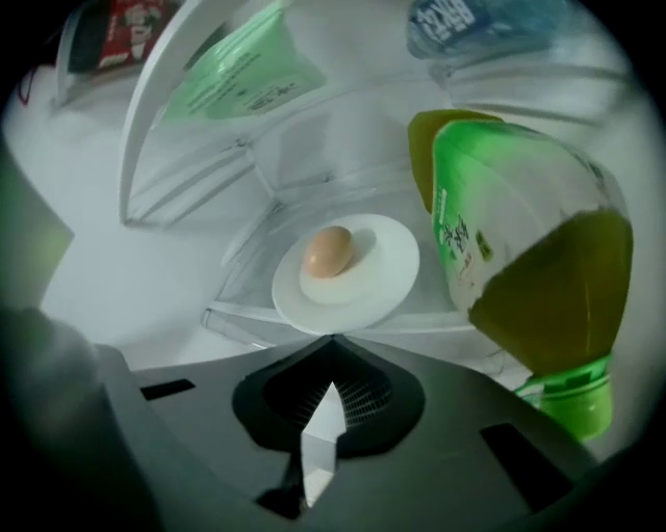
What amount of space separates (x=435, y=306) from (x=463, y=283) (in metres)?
0.048

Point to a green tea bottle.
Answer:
(520, 260)

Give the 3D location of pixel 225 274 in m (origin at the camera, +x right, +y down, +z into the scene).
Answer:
(-0.186, 0.020, 0.234)

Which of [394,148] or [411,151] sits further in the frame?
[394,148]

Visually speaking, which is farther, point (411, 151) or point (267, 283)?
point (267, 283)

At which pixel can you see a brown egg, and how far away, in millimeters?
(329, 251), 138 millimeters

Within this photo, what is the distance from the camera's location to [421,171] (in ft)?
0.515

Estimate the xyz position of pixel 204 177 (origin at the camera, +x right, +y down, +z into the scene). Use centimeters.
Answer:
(-21.4, -14.2, 19.4)

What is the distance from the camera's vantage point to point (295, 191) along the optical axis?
335 mm

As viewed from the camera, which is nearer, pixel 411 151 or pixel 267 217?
pixel 411 151

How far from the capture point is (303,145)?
0.257 m

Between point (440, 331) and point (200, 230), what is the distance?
0.315 m

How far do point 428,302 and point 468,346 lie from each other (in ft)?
0.144

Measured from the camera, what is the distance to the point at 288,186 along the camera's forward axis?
329 millimetres

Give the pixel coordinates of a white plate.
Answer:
(387, 260)

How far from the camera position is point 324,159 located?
272 millimetres

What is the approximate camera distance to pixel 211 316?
19.6cm

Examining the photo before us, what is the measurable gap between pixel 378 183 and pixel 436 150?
189mm

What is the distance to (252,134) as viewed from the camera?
243mm

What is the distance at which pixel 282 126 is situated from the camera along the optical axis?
23.0cm
